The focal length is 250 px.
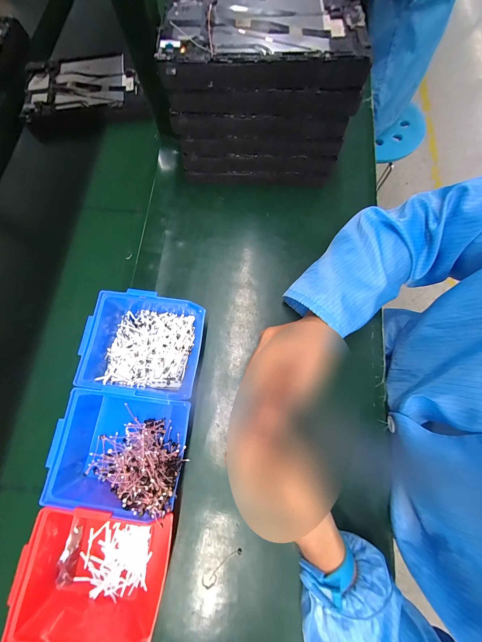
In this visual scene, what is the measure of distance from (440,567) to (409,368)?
0.206 m

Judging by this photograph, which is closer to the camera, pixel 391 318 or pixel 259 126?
pixel 259 126

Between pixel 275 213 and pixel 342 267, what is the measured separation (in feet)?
0.533

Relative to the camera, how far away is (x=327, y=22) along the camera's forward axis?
11.68 inches

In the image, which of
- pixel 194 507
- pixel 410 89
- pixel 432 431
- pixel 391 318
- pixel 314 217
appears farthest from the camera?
pixel 410 89

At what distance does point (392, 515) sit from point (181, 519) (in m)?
0.261

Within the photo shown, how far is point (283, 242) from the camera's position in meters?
0.410

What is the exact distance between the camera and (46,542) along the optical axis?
29.3 cm

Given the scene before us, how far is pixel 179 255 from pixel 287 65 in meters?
0.271

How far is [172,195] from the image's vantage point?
16.93 inches

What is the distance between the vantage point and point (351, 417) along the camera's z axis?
36.8 centimetres

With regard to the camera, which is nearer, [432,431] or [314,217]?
[432,431]

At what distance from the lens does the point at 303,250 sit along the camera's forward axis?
40.2cm

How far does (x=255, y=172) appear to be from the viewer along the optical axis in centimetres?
41.1

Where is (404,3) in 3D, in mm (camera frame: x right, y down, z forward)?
(325, -634, 491)

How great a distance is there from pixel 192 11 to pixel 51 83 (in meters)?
0.371

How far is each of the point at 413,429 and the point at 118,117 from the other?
2.407 feet

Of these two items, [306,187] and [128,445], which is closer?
[128,445]

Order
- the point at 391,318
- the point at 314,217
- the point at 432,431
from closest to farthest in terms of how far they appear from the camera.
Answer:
the point at 432,431 < the point at 314,217 < the point at 391,318

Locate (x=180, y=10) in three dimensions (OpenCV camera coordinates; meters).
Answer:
(-0.077, -0.396, 0.314)

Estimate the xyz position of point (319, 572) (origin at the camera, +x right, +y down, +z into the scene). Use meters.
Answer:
(0.077, 0.247, 0.242)

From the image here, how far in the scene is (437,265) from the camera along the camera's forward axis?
332mm

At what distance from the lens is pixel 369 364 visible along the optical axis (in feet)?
1.183
